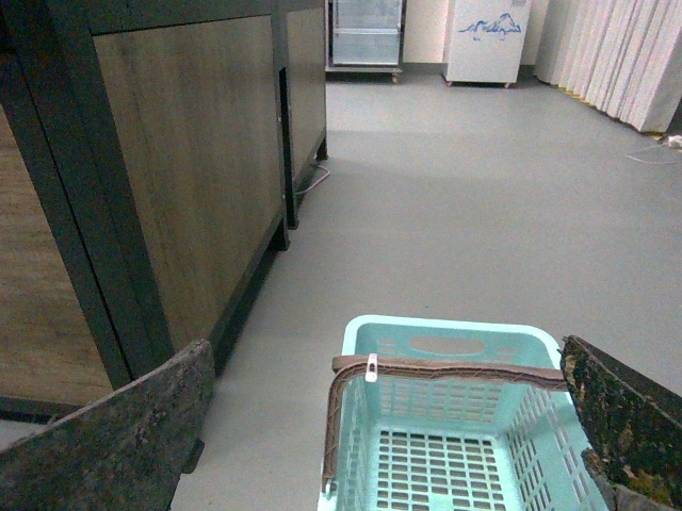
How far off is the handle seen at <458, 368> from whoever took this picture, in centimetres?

roughly 38.1 centimetres

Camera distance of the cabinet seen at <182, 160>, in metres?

roughly 0.585 metres

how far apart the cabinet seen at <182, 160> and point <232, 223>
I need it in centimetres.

roughly 22.9 centimetres

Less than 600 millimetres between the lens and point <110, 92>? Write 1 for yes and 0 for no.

1

